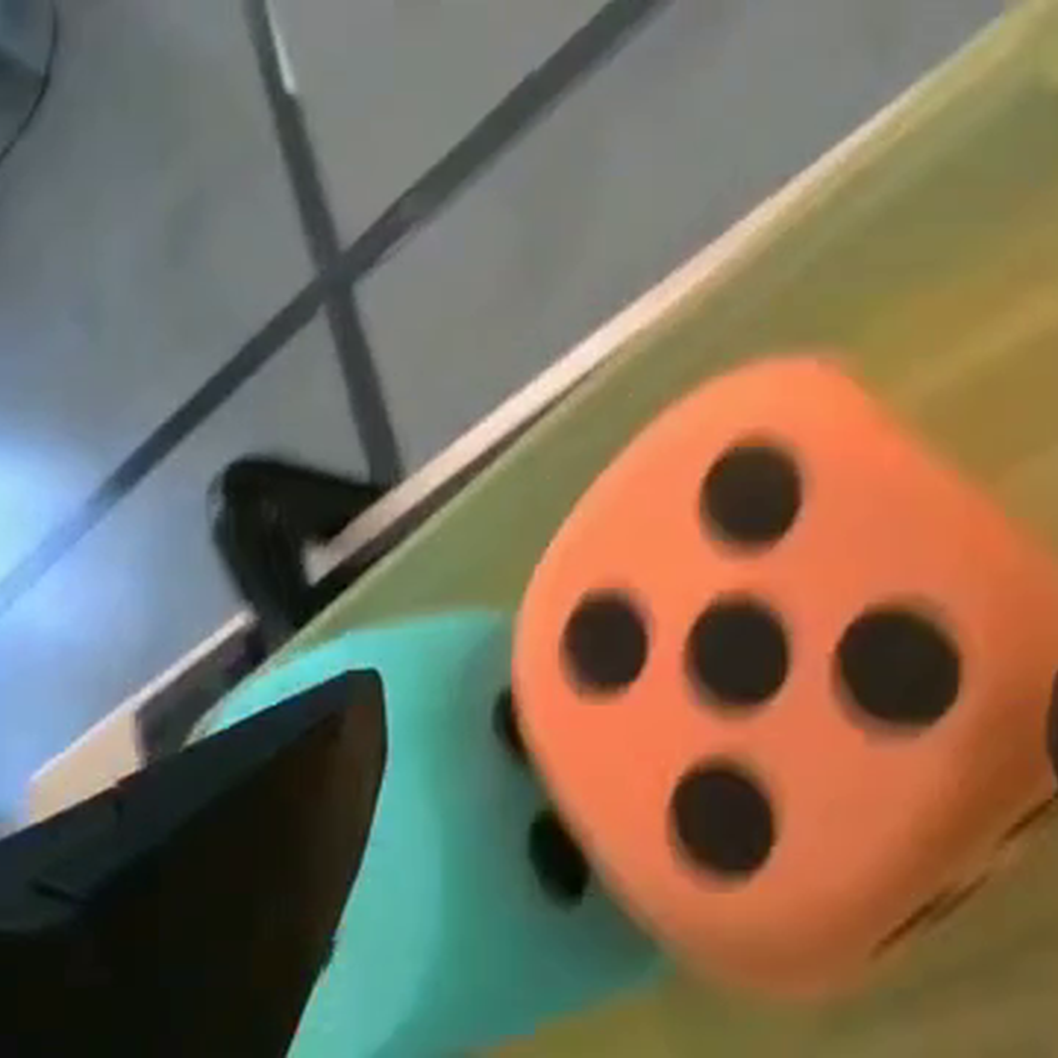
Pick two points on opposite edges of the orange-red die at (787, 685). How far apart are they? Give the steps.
True size ≈ 7.5 cm
Edges: (581, 499), (983, 861)
Size in pixels = √((983 − 581)² + (861 − 499)²) = 541 px
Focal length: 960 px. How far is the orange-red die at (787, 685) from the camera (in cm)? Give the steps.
Depth = focal length × true size ÷ size in pixels = 960 × 7.5 ÷ 541 = 13.3 cm
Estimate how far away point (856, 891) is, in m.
0.119
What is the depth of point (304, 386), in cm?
167.3
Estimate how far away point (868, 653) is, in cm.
12.3
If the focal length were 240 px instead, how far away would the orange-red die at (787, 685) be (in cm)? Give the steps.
Depth = focal length × true size ÷ size in pixels = 240 × 7.5 ÷ 541 = 3.3 cm
